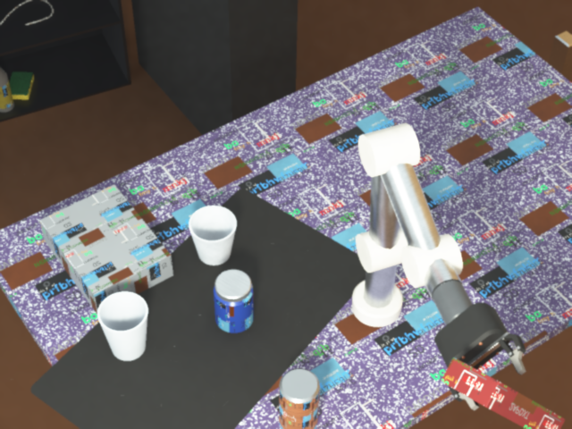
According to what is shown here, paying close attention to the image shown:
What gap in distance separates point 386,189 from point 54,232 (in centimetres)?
67.6

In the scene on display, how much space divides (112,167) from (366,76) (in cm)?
117.0

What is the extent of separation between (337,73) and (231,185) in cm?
40.4

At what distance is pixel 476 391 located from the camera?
1555mm

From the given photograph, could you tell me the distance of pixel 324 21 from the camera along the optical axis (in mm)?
3871

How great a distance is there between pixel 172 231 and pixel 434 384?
59.3cm

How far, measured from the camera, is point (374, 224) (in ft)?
6.214

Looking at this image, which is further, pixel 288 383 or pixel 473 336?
pixel 288 383

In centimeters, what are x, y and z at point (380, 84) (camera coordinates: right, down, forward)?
(20.7, -28.6, 248.4)

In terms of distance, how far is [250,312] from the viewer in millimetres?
2027

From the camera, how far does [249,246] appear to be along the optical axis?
218.4 cm

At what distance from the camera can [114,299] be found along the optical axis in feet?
6.495

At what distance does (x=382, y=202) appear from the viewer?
1.847 m

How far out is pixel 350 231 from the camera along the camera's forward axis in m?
2.210

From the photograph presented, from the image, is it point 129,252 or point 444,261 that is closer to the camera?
point 444,261

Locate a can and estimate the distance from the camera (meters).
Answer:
[298, 399], 1.823 meters

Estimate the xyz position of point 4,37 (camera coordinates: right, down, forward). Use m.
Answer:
(-0.846, -0.534, 3.399)

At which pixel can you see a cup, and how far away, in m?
[124,318], 2.018 m
